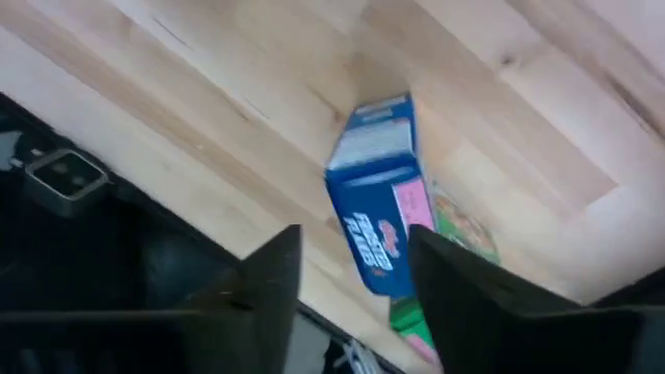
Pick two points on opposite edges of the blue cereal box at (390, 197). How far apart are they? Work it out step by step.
Physical size ≈ 3.9 cm
Edges: (335, 207), (426, 191)
Size in pixels = √((426 - 335)² + (207 - 191)²) = 92 px
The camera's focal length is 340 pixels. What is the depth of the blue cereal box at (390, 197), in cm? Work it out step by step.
Depth = focal length · physical size / size in pixels = 340 · 3.9 / 92 = 14.4 cm
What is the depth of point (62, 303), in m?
0.349
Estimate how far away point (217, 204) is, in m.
0.318
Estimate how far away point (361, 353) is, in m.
0.364
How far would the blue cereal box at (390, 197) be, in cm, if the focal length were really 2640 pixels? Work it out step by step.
Depth = focal length · physical size / size in pixels = 2640 · 3.9 / 92 = 111.9 cm
